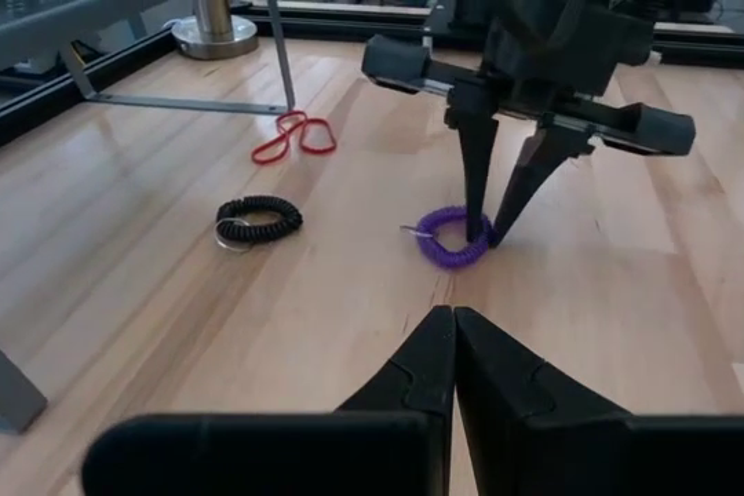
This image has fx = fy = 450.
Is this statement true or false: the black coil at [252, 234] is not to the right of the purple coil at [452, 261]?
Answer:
true
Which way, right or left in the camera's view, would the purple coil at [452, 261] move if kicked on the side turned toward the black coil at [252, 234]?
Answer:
right
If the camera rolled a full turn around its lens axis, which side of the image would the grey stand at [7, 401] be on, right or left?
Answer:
left
